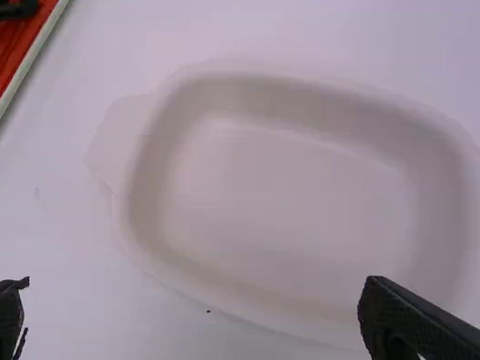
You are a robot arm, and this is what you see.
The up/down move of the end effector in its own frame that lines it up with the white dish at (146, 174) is 1.0 inches down.
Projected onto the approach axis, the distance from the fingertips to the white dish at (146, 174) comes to 4.9 inches.
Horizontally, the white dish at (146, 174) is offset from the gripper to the left.
